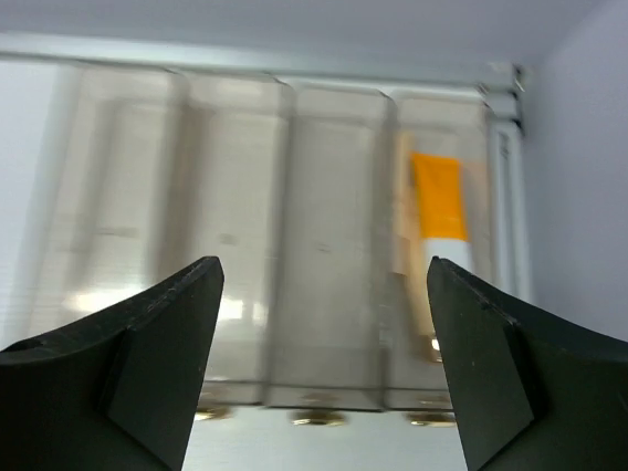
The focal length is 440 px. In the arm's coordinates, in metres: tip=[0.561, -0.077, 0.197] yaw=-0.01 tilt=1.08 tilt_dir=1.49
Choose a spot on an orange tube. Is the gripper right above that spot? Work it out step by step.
Orange tube: pixel (440, 199)
Spot straight below the gripper: (295, 287)
Offset right in the picture: about 0.113 m
Offset up in the picture: about 0.068 m
Picture right, in the arm's axes = (cos(yaw), sin(yaw)) = (cos(-0.01), sin(-0.01)) = (1.000, -0.010)
Picture up, in the arm's axes = (-sin(yaw), cos(yaw)) = (0.010, 1.000)
Move = offset right * picture right + offset up * picture up = 0.113 * (1.000, -0.010) + 0.068 * (0.010, 1.000) = (0.114, 0.067) m
New position = tip + move = (0.561, -0.077) + (0.114, 0.067) = (0.675, -0.010) m
Length of the move = sqrt(0.114^2 + 0.067^2) = 0.132 m
Lined up (within 0.02 m)? 0.132 >= 0.02, so no
